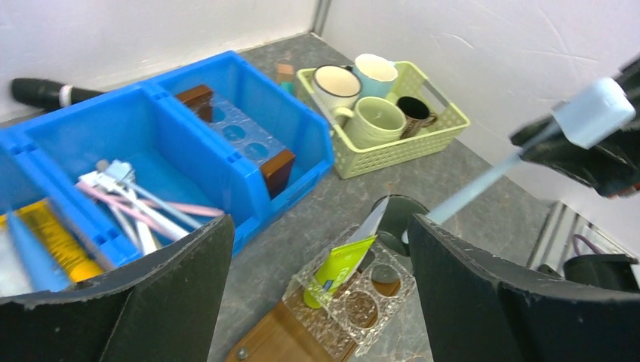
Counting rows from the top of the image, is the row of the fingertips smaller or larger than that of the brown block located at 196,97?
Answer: larger
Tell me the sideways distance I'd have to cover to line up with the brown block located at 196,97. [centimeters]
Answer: left 18.4
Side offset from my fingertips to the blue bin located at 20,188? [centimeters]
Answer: left 33.9
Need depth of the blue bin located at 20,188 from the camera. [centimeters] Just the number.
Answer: 36.3
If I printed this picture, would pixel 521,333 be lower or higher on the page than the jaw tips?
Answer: lower
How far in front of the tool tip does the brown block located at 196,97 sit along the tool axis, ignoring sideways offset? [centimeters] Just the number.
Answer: 31.9
